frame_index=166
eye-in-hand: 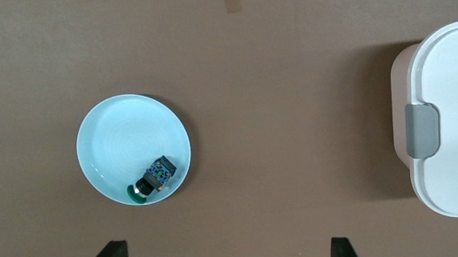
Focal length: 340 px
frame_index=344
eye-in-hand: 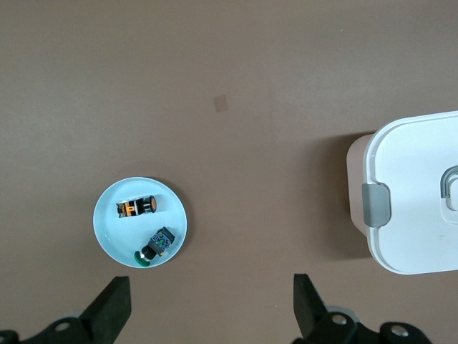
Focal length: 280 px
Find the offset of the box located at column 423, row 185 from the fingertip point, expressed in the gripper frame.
287 mm to the right / 26 mm up / 236 mm forward
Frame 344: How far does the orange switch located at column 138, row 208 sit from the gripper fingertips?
393 mm
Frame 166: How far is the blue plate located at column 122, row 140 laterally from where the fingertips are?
206 mm to the left
